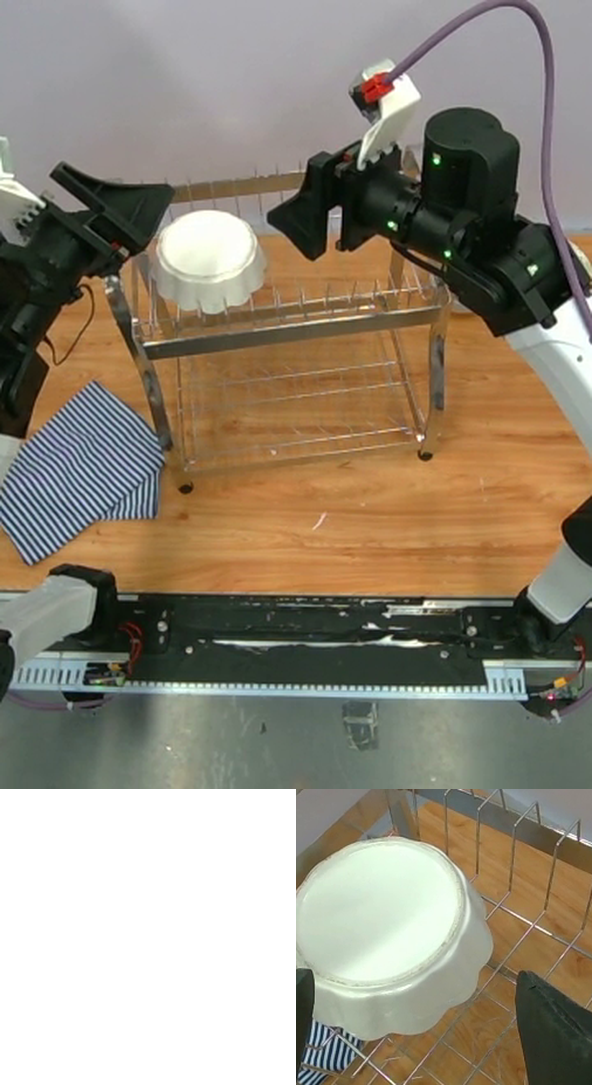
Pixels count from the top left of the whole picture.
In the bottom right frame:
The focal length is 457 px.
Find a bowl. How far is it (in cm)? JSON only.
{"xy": [386, 934], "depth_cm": 26.7}
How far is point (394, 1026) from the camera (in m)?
0.271
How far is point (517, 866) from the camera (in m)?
0.761
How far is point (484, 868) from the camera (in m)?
0.772
